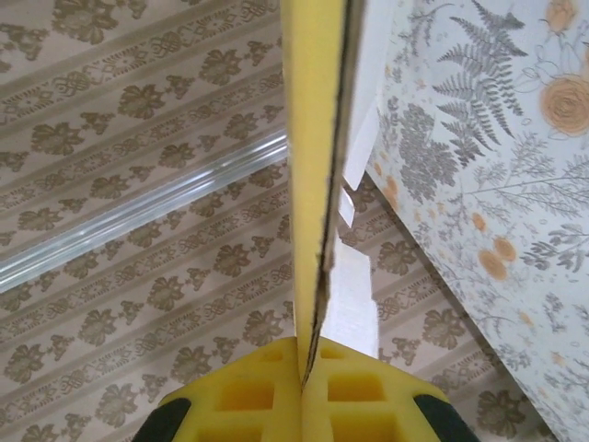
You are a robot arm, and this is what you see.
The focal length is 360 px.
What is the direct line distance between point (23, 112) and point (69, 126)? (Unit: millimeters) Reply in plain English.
The estimated distance from point (69, 126) to point (23, 112) is 58 millimeters.
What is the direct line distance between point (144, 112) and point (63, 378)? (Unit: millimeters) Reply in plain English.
The estimated distance from point (63, 378) to point (144, 112) is 480 millimeters.
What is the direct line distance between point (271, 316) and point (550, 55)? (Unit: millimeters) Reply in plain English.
The estimated distance from point (550, 55) to point (271, 316) is 531 millimeters.
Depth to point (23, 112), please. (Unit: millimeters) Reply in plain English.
Point (23, 112) appears at a camera distance of 480 millimeters.
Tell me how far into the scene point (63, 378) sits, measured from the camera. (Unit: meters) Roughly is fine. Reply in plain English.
The distance from the camera to point (63, 378) is 0.62 meters.
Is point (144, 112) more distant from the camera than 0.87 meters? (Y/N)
N.
